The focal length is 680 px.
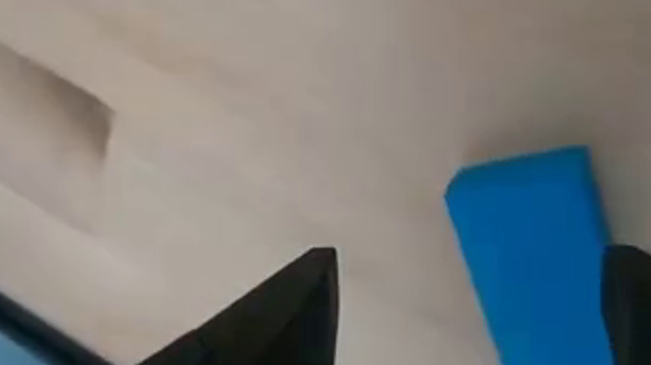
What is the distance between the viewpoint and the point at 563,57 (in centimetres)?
13.1

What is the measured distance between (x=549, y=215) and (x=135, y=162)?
113mm

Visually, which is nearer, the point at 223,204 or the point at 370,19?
the point at 370,19

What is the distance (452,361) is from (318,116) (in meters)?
0.071

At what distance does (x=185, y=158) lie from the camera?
18.2 centimetres

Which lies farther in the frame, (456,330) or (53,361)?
(53,361)

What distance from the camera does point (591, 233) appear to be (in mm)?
130

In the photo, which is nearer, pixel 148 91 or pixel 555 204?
pixel 555 204

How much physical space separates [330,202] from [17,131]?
98 millimetres

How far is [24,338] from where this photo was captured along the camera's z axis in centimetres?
24.4

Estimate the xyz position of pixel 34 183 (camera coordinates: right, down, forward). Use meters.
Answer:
(-0.085, 0.000, 0.211)

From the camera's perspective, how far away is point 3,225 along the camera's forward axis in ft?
0.738

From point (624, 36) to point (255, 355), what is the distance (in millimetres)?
96

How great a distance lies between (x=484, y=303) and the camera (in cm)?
14.4

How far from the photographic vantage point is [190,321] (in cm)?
20.7

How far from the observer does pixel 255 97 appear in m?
0.166

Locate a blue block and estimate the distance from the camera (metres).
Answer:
[538,280], 0.137 metres

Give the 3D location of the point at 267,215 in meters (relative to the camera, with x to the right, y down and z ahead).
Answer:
(-0.014, 0.008, 0.178)
